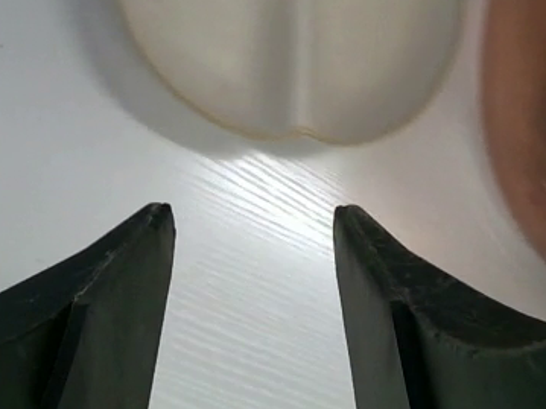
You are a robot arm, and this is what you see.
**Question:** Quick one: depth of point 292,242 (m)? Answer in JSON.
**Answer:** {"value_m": 0.347}

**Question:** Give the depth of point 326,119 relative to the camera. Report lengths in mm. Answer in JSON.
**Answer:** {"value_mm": 333}

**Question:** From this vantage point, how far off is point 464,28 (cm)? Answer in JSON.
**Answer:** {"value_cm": 40.4}

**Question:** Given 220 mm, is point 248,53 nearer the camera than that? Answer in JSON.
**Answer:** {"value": false}

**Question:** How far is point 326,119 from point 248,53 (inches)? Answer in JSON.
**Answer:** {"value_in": 2.2}

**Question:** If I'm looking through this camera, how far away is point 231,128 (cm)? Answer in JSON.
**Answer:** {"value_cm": 31.3}

